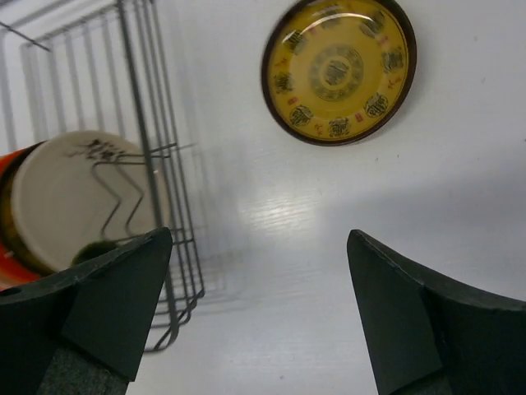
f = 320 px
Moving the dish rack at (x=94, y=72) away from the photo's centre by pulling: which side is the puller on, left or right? left
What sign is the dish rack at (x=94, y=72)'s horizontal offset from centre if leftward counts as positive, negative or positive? positive
